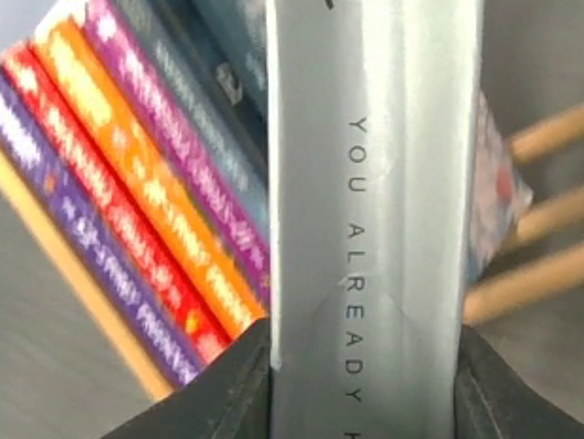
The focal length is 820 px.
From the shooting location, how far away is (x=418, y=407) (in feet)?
0.362

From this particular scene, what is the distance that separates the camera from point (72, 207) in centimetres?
37.8

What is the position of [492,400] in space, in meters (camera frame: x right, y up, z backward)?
(0.026, -0.023, -0.101)

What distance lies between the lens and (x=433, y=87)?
107 millimetres

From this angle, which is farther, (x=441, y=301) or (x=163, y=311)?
(x=163, y=311)

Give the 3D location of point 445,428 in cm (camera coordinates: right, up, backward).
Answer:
(2.1, -2.9, -11.1)

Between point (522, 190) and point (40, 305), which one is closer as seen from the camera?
point (522, 190)

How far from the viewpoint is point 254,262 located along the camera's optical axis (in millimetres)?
365

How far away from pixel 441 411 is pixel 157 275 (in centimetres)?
28.3

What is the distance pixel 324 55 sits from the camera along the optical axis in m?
0.108

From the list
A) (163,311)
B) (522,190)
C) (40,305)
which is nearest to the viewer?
(163,311)

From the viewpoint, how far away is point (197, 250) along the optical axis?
1.217 feet

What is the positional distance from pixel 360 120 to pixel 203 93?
0.230 m

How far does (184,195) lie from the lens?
362mm

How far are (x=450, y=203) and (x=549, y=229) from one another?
353mm

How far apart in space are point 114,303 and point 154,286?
0.022m

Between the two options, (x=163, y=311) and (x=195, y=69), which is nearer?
(x=195, y=69)

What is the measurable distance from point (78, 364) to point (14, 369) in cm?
7.1

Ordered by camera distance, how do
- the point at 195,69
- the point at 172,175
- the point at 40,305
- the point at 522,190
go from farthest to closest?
the point at 40,305
the point at 522,190
the point at 172,175
the point at 195,69

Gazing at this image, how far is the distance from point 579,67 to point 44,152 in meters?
0.313

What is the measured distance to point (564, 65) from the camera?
1.624ft

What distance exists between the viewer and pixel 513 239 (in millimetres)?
436

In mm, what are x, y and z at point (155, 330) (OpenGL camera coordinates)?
(-63, -52, -393)
